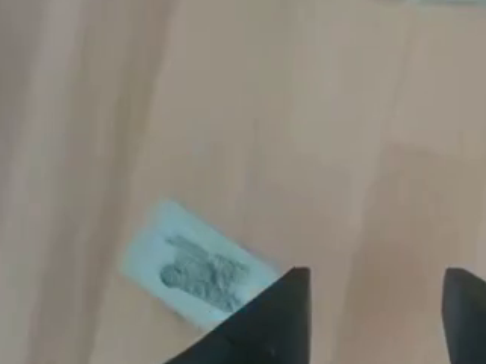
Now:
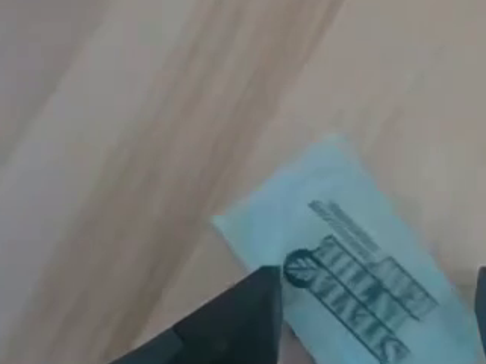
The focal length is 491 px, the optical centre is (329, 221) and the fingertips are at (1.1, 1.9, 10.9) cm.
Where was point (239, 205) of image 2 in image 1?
[126, 253]
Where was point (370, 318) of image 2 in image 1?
[217, 292]
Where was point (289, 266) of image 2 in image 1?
[164, 277]
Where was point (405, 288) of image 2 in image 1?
[230, 269]
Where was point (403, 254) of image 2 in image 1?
[222, 250]
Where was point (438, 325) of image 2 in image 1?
[254, 283]
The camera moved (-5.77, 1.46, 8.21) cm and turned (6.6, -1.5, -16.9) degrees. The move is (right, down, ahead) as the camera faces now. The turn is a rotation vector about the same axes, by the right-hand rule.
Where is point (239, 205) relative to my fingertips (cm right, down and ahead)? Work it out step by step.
Match in image 1: (126, 253)
Lens distortion: small
Without the rotation = (126, 253) rotated by (-6.6, 1.5, 16.9) degrees = (131, 250)
Shift in x = 131 - 239 = -108 px
Pixels from centre = 131 - 329 = -198 px
Depth = (focal length × move right - pixels from centre × move ahead) / shift = (491 × (-5.77) - (-198) × 8.21) / (-108) = (-2833.07 - (-1625.58)) / (-108) = -1207.49 / (-108) = 11.2 cm
Right of the camera = (x - centre x) × depth / focal length = (239 - 329) × 11.2 / 491 = -2.1 cm
Down from the camera = (y - centre y) × depth / focal length = (205 - 221) × 11.2 / 491 = -0.4 cm
From the fingertips = (right, down, depth) - fingertips = (-2.1, -0.4, 11.2) - (1.1, 1.9, 10.9) = (-3.2, -2.3, 0.3) cm
If I closed now, would that point be between the fingertips? no
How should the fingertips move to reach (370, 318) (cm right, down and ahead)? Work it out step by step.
Match in image 1: (217, 292)
Lens distortion: small
Without the rotation = (217, 292) rotated by (-6.6, 1.5, 16.9) degrees = (204, 315)
Shift in x = 204 - 370 = -166 px
Pixels from centre = 204 - 329 = -125 px
Depth = (focal length × move right - pixels from centre × move ahead) / shift = (491 × (-5.77) - (-125) × 8.21) / (-166) = (-2833.07 - (-1026.25)) / (-166) = -1806.82 / (-166) = 10.9 cm
Right of the camera = (x - centre x) × depth / focal length = (370 - 329) × 10.9 / 491 = 0.9 cm
Down from the camera = (y - centre y) × depth / focal length = (318 - 221) × 10.9 / 491 = 2.2 cm
From the fingertips = (right, down, depth) - fingertips = (0.9, 2.2, 10.9) - (1.1, 1.9, 10.9) = (-0.2, 0.3, 0.0) cm
If I closed now, would that point be between the fingertips? yes
